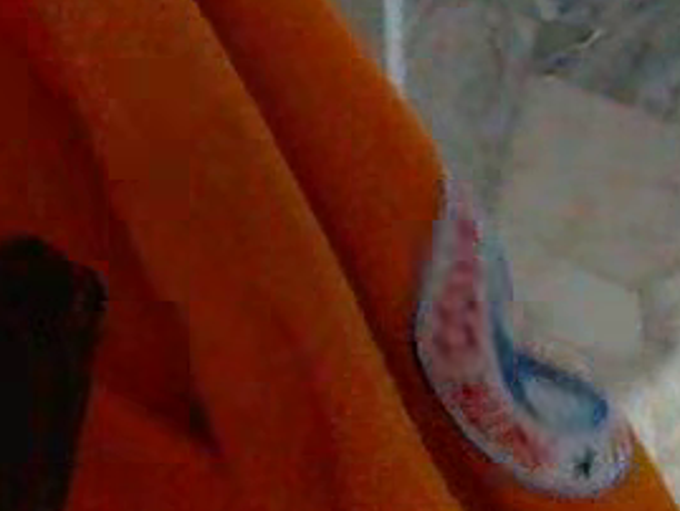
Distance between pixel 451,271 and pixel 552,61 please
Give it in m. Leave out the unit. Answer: 1.064
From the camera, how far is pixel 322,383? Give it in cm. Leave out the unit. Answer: 10.4
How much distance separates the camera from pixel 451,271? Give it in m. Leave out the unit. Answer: 0.107
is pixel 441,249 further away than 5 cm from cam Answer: yes
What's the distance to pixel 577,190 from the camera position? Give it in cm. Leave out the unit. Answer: 100.2
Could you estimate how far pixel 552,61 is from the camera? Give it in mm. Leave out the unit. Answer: 1126
